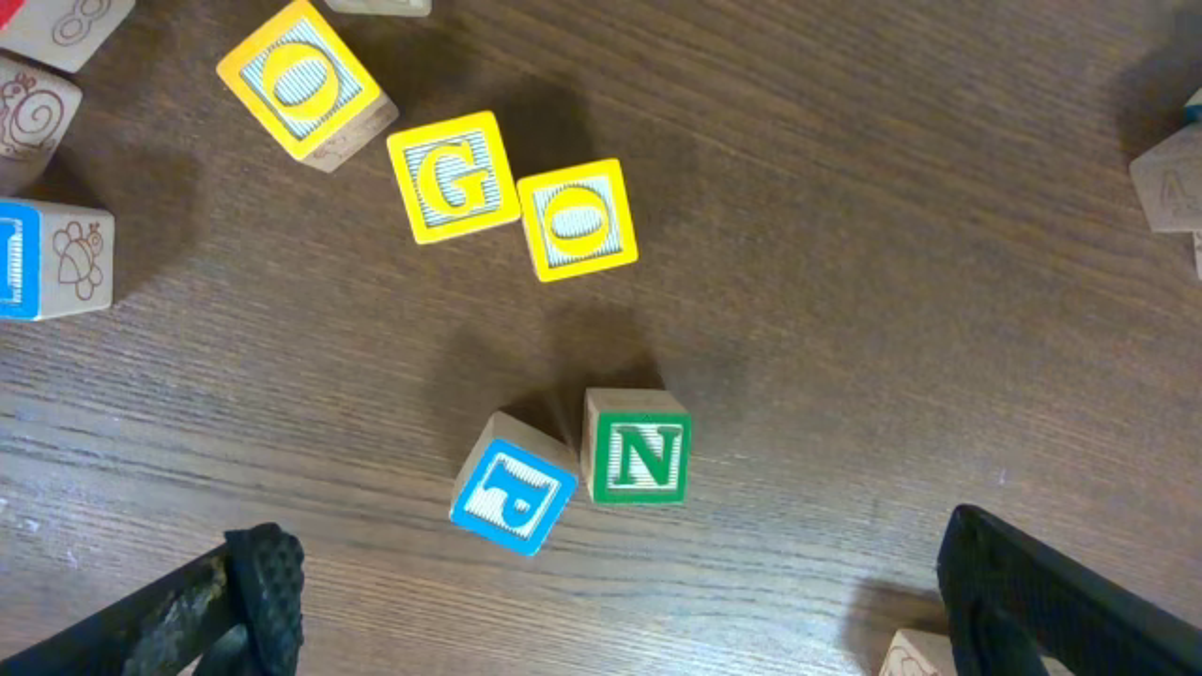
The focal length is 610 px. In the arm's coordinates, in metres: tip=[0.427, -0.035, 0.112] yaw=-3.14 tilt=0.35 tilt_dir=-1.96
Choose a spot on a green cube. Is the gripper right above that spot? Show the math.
Green cube: pixel (635, 449)
Spot straight below the gripper: (550, 390)
Gap right in the picture ≈ 0.024 m
Gap up in the picture ≈ -0.012 m
Picture right, in the arm's axes = (cos(yaw), sin(yaw)) = (cos(-3.14), sin(-3.14)) = (-1.000, -0.002)
Picture up, in the arm's axes = (-sin(yaw), cos(yaw)) = (0.002, -1.000)
Move = gap right × picture right + gap up × picture up = 0.024 × (-1.000, -0.002) + (-0.012) × (0.002, -1.000) = (-0.024, 0.012) m
Goal = tip + move = (0.427, -0.035) + (-0.024, 0.012) = (0.403, -0.023) m
Distance to move = √((-0.024)² + 0.012²) = 0.027 m
Lined up (within 0.02 m)? 0.027 ≥ 0.02, so no
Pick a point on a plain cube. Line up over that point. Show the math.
Plain cube: pixel (57, 235)
Spot straight below the gripper: (550, 390)
Gap right in the picture ≈ -0.134 m
Gap up in the picture ≈ 0.050 m
Picture right, in the arm's axes = (cos(yaw), sin(yaw)) = (cos(-3.14), sin(-3.14)) = (-1.000, -0.002)
Picture up, in the arm's axes = (-sin(yaw), cos(yaw)) = (0.002, -1.000)
Move = gap right × picture right + gap up × picture up = -0.134 × (-1.000, -0.002) + 0.050 × (0.002, -1.000) = (0.134, -0.050) m
Goal = tip + move = (0.427, -0.035) + (0.134, -0.050) = (0.561, -0.085) m
Distance to move = √(0.134² + (-0.050)²) = 0.143 m
Lined up before moving (within 0.02 m)? 0.143 ≥ 0.02, so no
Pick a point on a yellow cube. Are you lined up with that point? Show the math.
Yellow cube: pixel (577, 222)
Spot straight below the gripper: (550, 390)
Gap right in the picture ≈ 0.006 m
Gap up in the picture ≈ 0.056 m
Picture right, in the arm's axes = (cos(yaw), sin(yaw)) = (cos(-3.14), sin(-3.14)) = (-1.000, -0.002)
Picture up, in the arm's axes = (-sin(yaw), cos(yaw)) = (0.002, -1.000)
Move = gap right × picture right + gap up × picture up = 0.006 × (-1.000, -0.002) + 0.056 × (0.002, -1.000) = (-0.006, -0.056) m
Goal = tip + move = (0.427, -0.035) + (-0.006, -0.056) = (0.421, -0.091) m
Distance to move = √((-0.006)² + (-0.056)²) = 0.056 m
Lined up (within 0.02 m)? 0.056 ≥ 0.02, so no
